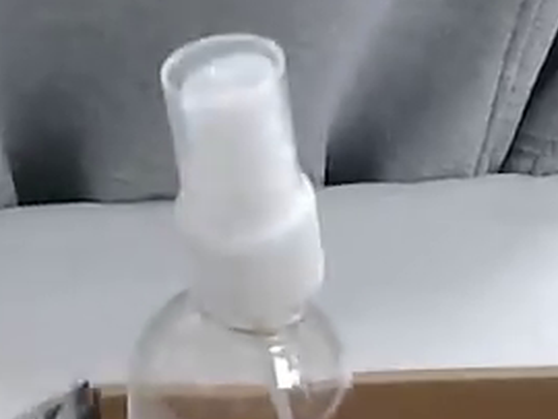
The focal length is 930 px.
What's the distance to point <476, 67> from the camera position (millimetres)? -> 345 mm.
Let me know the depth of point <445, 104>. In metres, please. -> 0.358 m.
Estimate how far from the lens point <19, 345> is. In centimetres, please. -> 28.2 cm.
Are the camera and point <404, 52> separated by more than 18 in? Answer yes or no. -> No.
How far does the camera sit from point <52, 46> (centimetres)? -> 30.1 cm.
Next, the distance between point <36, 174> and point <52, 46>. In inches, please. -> 2.1 in.
